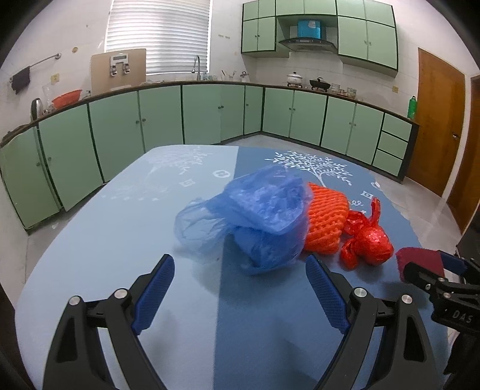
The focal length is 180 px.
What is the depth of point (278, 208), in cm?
13.6
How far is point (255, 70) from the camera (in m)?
2.597
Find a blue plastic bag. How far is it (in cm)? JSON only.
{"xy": [262, 206], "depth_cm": 13.4}
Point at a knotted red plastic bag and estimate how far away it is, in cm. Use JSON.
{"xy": [370, 244], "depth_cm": 15.5}
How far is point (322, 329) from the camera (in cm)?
11.9
